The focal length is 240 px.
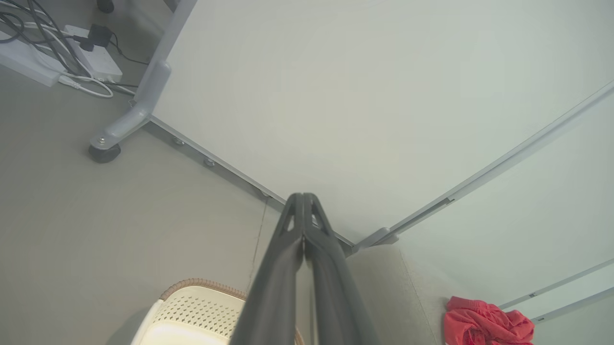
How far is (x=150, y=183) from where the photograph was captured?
2.083 feet

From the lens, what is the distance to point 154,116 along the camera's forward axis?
2.244 feet

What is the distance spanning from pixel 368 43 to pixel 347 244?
793mm

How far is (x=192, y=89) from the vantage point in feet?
2.092

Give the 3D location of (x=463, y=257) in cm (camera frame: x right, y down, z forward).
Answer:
(76.4, 36.6, 113.2)

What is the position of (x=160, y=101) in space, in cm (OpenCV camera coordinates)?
(-42.1, -23.5, 65.6)

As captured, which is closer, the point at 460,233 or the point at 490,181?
the point at 490,181

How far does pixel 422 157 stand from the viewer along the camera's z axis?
0.787 metres

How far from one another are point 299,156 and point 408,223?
1.851ft

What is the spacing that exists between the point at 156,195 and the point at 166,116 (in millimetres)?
240

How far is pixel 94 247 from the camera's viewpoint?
0.459 metres

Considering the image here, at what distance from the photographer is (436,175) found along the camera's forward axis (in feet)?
2.738

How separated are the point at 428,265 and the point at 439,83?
0.522 meters

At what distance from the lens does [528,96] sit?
2.150 feet

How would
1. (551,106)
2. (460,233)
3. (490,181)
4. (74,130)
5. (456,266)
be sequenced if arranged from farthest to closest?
(456,266), (460,233), (490,181), (551,106), (74,130)

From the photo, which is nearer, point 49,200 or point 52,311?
point 52,311

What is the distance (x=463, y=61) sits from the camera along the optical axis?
23.71 inches

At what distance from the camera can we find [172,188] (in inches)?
26.55

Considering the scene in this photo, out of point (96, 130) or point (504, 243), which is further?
point (504, 243)

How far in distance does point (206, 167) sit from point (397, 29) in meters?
0.711

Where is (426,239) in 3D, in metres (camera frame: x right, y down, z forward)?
(0.537, 0.257, 1.054)

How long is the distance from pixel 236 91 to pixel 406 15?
1.526ft

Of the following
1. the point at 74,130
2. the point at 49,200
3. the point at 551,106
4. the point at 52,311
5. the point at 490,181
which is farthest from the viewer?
the point at 490,181
